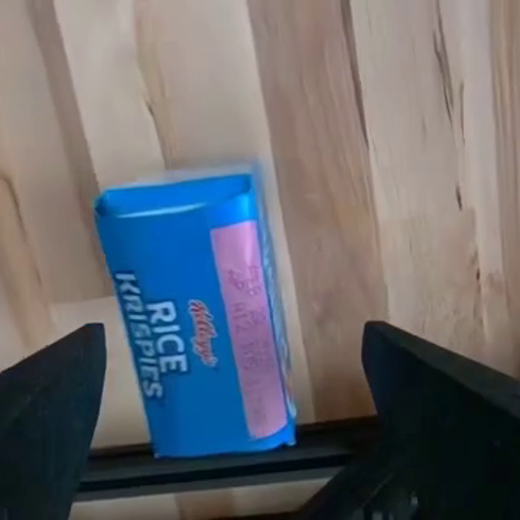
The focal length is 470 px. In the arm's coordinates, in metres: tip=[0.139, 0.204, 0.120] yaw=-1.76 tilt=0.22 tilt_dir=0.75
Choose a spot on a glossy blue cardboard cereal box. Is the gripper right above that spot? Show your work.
Glossy blue cardboard cereal box: pixel (198, 312)
Going straight down, the gripper lands at: (241, 334)
Offset right in the picture ~ -0.010 m
Offset up in the picture ~ 0.005 m
Picture right, in the arm's axes = (cos(yaw), sin(yaw)) = (cos(-1.76), sin(-1.76)) = (-0.188, -0.982)
Picture up, in the arm's axes = (-sin(yaw), cos(yaw)) = (0.982, -0.188)
Move = offset right * picture right + offset up * picture up = -0.010 * (-0.188, -0.982) + 0.005 * (0.982, -0.188) = (0.007, 0.009) m
Target = tip + move = (0.139, 0.204) + (0.007, 0.009) = (0.146, 0.213) m
Length of the move = sqrt(0.007**2 + 0.009**2) = 0.011 m
Lined up (within 0.02 m)? 0.011 < 0.02, so yes
